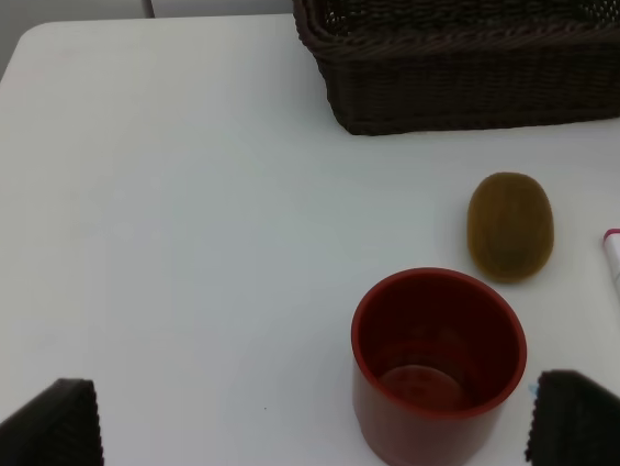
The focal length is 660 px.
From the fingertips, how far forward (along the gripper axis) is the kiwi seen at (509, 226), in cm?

Roughly 30.2 cm

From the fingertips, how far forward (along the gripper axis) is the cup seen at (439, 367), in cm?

Roughly 23.3 cm

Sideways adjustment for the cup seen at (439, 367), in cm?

Right 8.3 cm

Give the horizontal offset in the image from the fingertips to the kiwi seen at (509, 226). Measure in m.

Right 0.138 m

